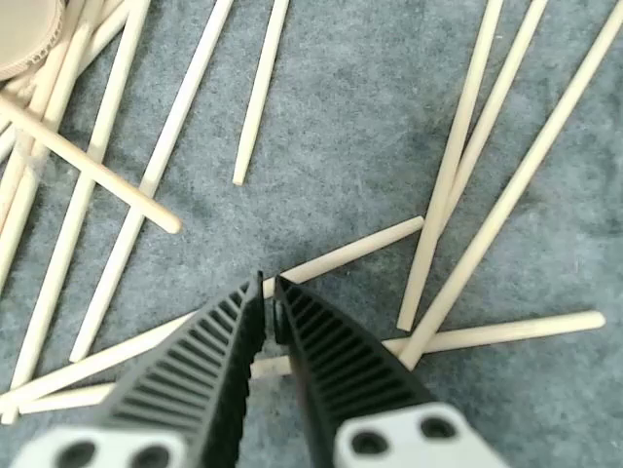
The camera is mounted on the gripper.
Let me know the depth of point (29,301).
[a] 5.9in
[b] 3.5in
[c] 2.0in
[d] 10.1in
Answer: a
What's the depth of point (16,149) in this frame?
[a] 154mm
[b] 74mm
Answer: a
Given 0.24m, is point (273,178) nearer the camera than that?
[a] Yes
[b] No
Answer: a
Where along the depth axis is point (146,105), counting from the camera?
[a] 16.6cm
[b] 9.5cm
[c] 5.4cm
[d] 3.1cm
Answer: a
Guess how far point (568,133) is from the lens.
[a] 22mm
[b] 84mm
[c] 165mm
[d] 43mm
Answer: c
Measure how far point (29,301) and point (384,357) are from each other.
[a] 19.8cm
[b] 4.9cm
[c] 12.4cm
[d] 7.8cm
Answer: c
